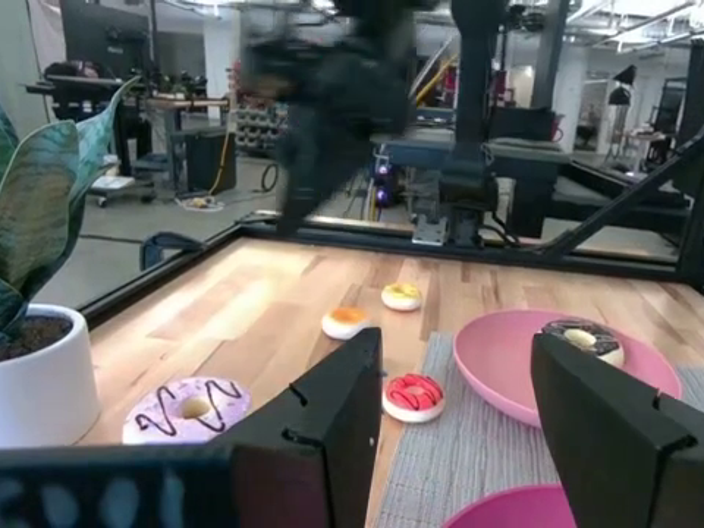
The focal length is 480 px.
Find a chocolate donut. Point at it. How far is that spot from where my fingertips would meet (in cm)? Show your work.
Where the fingertips would meet: pixel (464, 351), depth ≈ 11.0 cm
Chocolate donut: pixel (581, 332), depth ≈ 46.9 cm
Forward = object depth − fingertip depth = 46.9 − 11.0 = 35.9 cm
Right of the fingertips ≈ 14.9 cm
Down from the fingertips ≈ 4.4 cm
Distance = √(forward² + right² + down²) = √(35.9² + 14.9² + 4.4²) = 39.1 cm
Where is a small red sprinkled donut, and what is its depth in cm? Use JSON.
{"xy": [411, 396], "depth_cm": 38.1}
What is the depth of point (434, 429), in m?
0.364
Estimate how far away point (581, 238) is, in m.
0.756
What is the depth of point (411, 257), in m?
0.751
